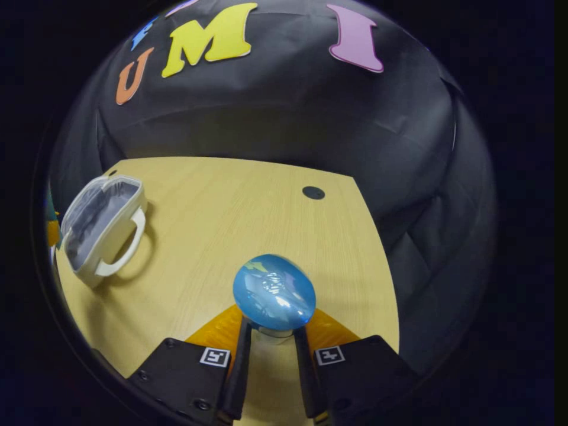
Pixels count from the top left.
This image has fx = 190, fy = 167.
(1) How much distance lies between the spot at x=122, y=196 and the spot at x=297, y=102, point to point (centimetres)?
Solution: Around 53.2 centimetres, point to point.
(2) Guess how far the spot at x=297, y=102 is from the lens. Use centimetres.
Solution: Its depth is about 40.6 centimetres.
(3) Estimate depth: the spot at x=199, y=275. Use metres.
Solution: About 0.246 metres from the camera.
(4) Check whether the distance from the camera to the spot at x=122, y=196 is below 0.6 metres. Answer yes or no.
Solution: Yes.
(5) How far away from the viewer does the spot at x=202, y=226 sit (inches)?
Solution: Roughly 12.7 inches from the viewpoint.
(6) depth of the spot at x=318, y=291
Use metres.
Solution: About 0.250 metres.
